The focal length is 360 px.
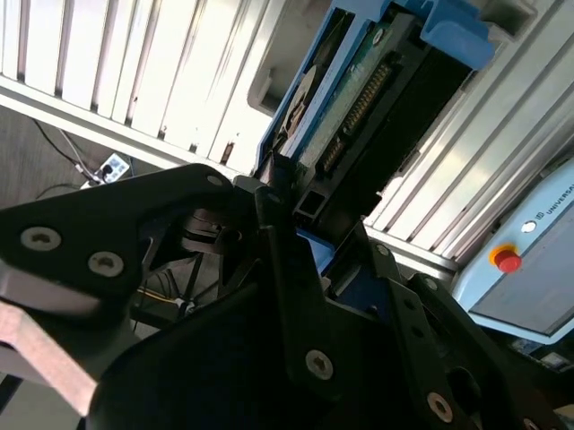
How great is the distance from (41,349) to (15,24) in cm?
44.4

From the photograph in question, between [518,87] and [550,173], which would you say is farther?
[550,173]

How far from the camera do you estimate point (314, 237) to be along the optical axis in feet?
0.412

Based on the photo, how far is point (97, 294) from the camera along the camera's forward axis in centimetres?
6.2

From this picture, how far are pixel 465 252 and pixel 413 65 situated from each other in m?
0.485

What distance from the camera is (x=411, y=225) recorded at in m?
0.493

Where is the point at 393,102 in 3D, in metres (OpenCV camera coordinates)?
(0.032, -0.032, 0.104)

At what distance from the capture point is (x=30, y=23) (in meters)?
0.365

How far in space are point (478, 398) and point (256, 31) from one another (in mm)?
374

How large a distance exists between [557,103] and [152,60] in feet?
1.502

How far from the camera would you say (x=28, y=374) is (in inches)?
2.79

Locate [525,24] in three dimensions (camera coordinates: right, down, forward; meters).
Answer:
(0.222, -0.175, 0.326)

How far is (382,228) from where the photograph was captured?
1.629 ft

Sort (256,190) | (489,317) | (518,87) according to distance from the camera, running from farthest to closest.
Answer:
1. (489,317)
2. (518,87)
3. (256,190)

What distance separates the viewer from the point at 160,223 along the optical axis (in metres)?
0.091

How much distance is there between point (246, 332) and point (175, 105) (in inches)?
15.24

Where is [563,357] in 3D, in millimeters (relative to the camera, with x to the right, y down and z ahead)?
(1394, 725, 1763)

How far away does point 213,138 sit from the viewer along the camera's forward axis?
43.2 centimetres

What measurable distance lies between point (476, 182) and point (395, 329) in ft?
1.432

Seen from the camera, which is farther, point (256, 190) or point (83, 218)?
point (256, 190)

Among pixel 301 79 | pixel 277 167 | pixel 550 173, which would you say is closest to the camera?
pixel 277 167

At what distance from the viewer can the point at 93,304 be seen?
0.203 ft

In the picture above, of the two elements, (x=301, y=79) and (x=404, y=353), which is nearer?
(x=404, y=353)
